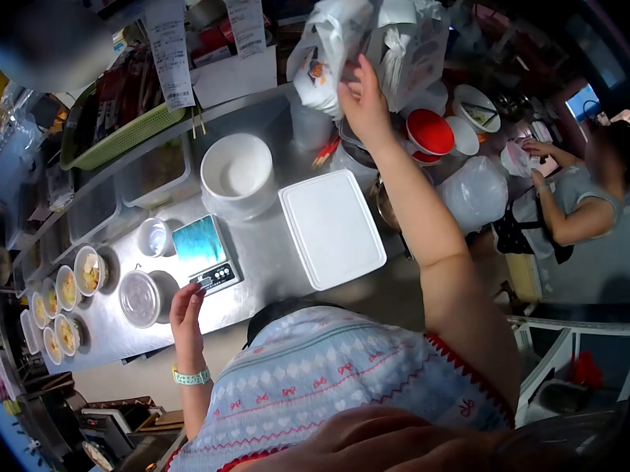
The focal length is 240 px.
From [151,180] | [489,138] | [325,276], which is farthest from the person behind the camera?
[489,138]

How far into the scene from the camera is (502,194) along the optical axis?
50.7 cm

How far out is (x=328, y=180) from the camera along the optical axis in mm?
576

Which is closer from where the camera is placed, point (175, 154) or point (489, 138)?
point (175, 154)

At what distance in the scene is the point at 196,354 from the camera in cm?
36.7

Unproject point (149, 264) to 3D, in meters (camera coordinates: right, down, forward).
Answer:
(-0.509, 0.085, 0.617)

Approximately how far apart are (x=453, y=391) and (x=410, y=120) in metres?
0.69

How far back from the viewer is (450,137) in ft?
2.04

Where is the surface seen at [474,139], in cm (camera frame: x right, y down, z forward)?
(60.9, -37.3, 72.6)

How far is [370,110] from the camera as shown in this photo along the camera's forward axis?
1.006 ft

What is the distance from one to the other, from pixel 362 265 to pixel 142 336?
0.72 metres

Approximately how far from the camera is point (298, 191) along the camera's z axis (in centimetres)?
57.4

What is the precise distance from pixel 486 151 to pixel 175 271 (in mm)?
1292

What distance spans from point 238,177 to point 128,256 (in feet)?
1.57

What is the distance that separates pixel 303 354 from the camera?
0.28m

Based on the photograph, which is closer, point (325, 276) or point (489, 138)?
point (325, 276)

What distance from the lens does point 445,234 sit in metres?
0.32

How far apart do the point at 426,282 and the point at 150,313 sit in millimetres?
679

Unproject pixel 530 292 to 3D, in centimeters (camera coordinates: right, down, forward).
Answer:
(173.1, 44.7, 132.7)

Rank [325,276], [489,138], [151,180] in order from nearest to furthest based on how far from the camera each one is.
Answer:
[325,276] < [151,180] < [489,138]

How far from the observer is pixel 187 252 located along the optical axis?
0.61 meters

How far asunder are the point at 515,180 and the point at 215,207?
124.8cm
